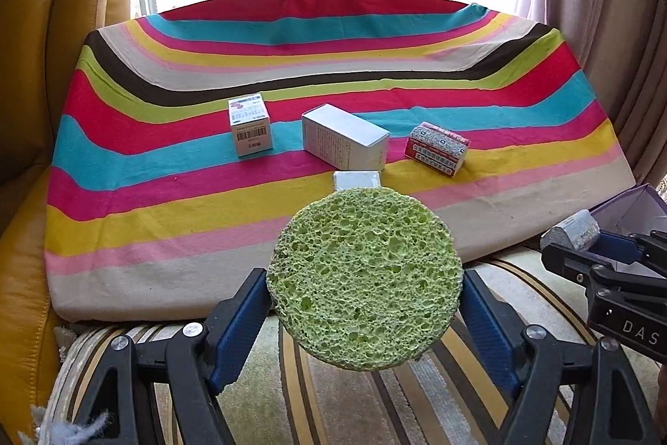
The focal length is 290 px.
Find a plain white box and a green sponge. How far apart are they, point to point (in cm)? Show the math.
Plain white box: pixel (346, 141), depth: about 24.2 cm
Green sponge: pixel (364, 277), depth: about 10.2 cm
Gap across the image: about 7.8 cm
Depth gap = 24.2 - 10.2 = 14.0 cm
Total distance = sqrt(gap across the image^2 + depth gap^2) = sqrt(7.8^2 + 14.0^2) = 16.0 cm
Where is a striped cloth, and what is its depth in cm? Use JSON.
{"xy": [158, 221], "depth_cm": 20.9}
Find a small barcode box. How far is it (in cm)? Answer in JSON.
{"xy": [248, 118], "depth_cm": 25.9}
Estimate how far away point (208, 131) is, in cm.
31.0
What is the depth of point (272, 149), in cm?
28.7
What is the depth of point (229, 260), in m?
0.192
